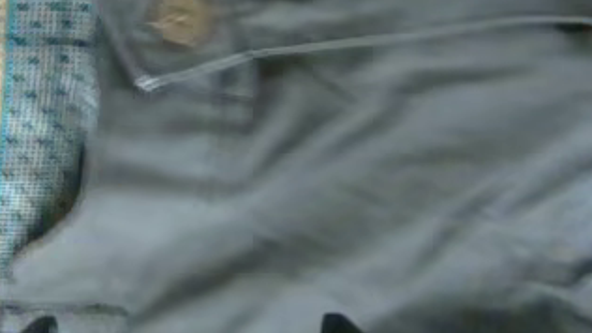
### For this image, is the camera closer to the spot at [591, 14] or not, when compared with the spot at [72, 255]?
A) No
B) Yes
A) No

### what's the gap in depth from the spot at [92, 292] to the spot at [384, 242]
A) 11.4 centimetres
B) 22.4 centimetres
C) 5.8 centimetres
D) 44.2 centimetres
C) 5.8 centimetres

### How far away from the viewer does the spot at [77, 100] sit?
A) 30.3 centimetres
B) 17.2 centimetres
C) 53.2 centimetres
B) 17.2 centimetres

### Could you estimate how far the spot at [30, 159] is from the camera?
A) 17.2 centimetres
B) 9.1 centimetres
A) 17.2 centimetres

### Estimate the true distance between the spot at [77, 100] and the spot at [72, 255].
A) 5.2 centimetres
B) 9.2 centimetres
A) 5.2 centimetres

### How much distance separates the camera from the spot at [527, 279]?
A) 49.8 centimetres
B) 20.2 centimetres
C) 12.8 centimetres
D) 31.7 centimetres
D) 31.7 centimetres

### Tell me how far it is between the spot at [591, 14] and the spot at [527, 279].
A) 25.9 centimetres
B) 18.1 centimetres
C) 12.7 centimetres
C) 12.7 centimetres

